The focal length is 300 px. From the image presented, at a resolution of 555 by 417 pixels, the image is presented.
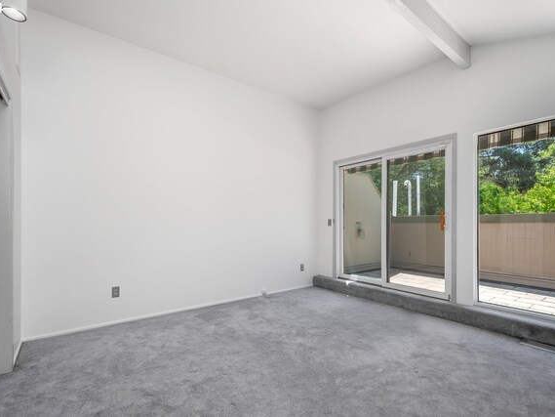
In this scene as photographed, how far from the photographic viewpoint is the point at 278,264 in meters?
4.62

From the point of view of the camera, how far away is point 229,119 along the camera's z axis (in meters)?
4.11

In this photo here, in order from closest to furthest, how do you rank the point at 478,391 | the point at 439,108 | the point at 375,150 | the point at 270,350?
the point at 478,391, the point at 270,350, the point at 439,108, the point at 375,150

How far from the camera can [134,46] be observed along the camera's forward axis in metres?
3.34

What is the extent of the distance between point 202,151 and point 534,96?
352cm

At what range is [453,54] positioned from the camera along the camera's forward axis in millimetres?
3142

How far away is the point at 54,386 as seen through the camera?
1982 mm

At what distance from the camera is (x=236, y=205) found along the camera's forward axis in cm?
415

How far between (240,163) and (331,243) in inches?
78.6

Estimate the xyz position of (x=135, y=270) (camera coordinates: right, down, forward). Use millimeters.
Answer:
(-1559, 671, 3280)

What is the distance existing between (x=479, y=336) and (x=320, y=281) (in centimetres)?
231

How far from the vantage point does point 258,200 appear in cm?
442

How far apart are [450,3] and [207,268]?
366 cm

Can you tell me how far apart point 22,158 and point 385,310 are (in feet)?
13.6

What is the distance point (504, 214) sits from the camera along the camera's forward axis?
3.26m

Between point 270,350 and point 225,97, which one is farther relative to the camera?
point 225,97

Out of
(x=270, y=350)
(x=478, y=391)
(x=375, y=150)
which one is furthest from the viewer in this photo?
(x=375, y=150)

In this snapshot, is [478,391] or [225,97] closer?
[478,391]

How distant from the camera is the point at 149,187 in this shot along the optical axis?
3.39 metres

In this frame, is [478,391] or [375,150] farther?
[375,150]

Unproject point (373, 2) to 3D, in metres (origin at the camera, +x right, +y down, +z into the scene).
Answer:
(0.84, -1.83, 2.72)

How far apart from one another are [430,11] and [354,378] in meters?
3.10

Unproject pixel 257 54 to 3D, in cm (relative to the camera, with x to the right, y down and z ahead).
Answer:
(-24, -179, 353)
